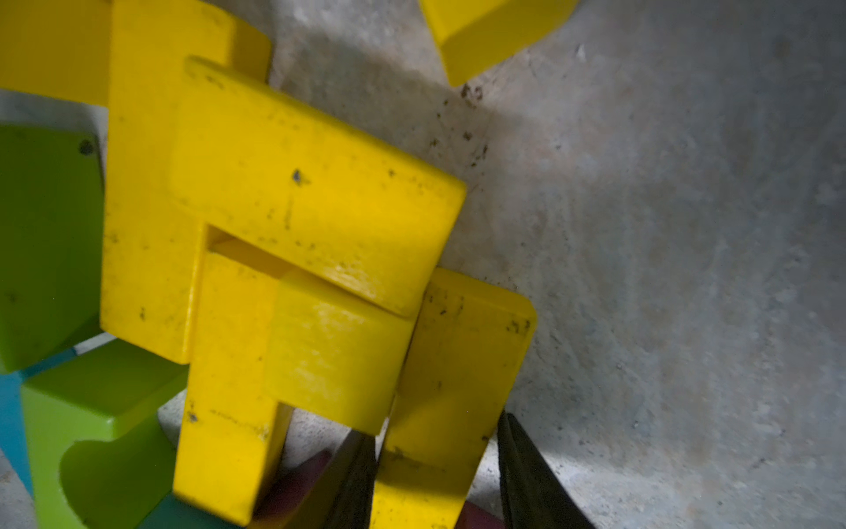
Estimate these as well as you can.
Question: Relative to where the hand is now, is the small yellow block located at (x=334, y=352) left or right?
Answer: That's left.

